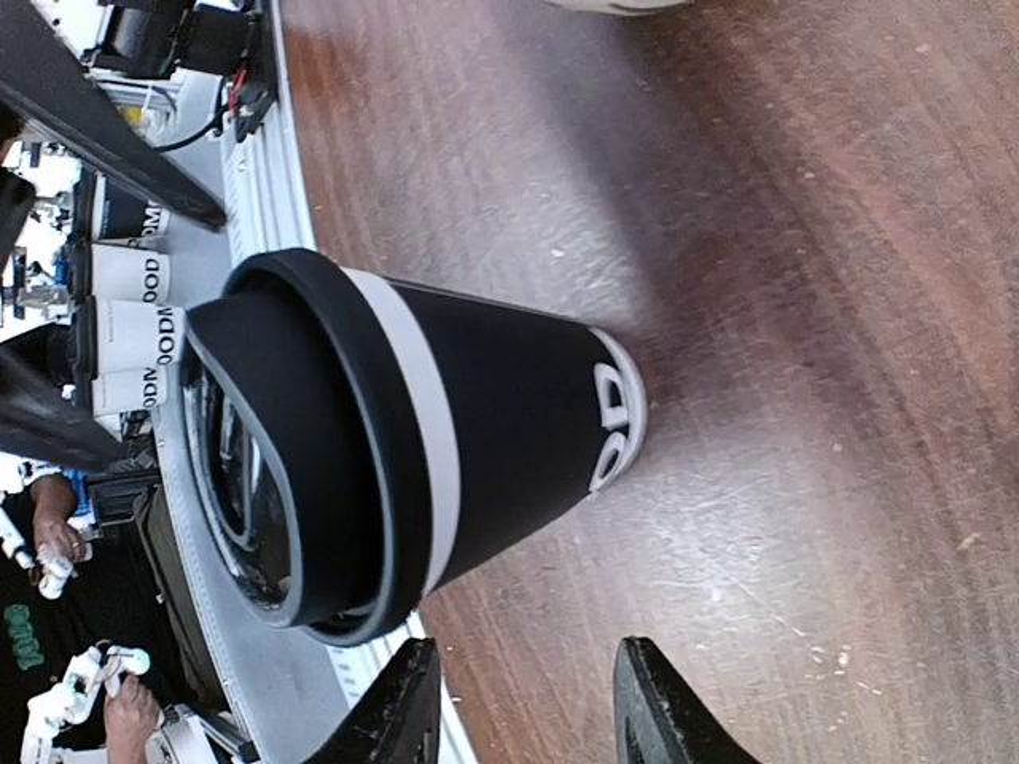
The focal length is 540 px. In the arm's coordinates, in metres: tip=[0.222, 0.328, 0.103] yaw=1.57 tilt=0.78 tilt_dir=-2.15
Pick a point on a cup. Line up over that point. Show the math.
Cup: pixel (387, 430)
Spot straight below the gripper: (707, 540)
Error right in the picture ≈ -0.010 m
Error up in the picture ≈ 0.047 m
Picture right, in the arm's axes = (cos(yaw), sin(yaw)) = (cos(1.57), sin(1.57)) = (0.001, 1.000)
Picture up, in the arm's axes = (-sin(yaw), cos(yaw)) = (-1.000, 0.001)
Move = error right · picture right + error up · picture up = -0.010 · (0.001, 1.000) + 0.047 · (-1.000, 0.001) = (-0.047, -0.010) m
Target = tip + move = (0.222, 0.328) + (-0.047, -0.010) = (0.175, 0.318) m
Length of the move = √((-0.047)² + (-0.010)²) = 0.048 m
Already lined up (within 0.02 m)? 0.048 ≥ 0.02, so no
